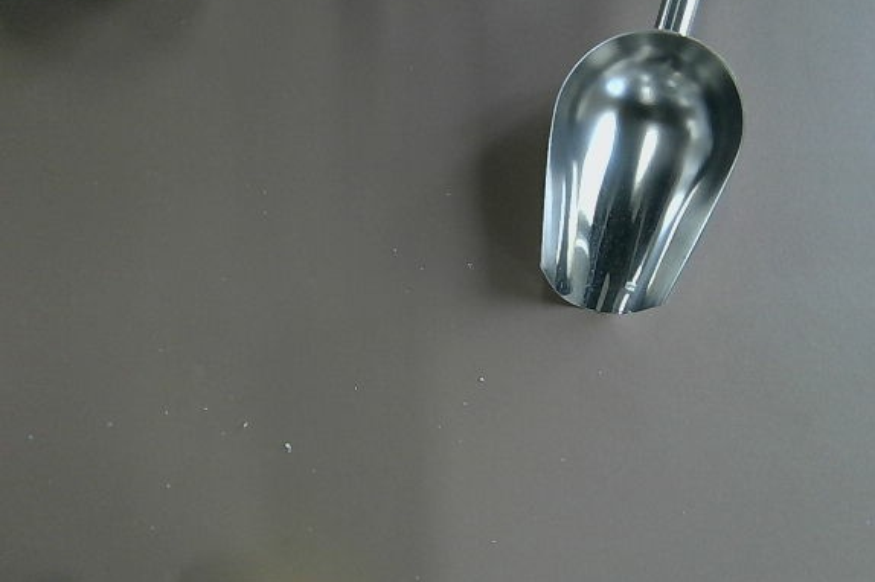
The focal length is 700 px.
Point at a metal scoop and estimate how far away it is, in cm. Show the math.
Position in the image: (645, 136)
Edges: (564, 83), (741, 128)
Size in the image = √((741 − 564)² + (128 − 83)²) = 183 px
Physical size ≈ 9.2 cm
Depth = focal length × physical size / size in the image = 700 × 9.2 / 183 = 35.2 cm
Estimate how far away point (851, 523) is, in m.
0.373
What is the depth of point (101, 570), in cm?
38.6
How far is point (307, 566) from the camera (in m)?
0.382
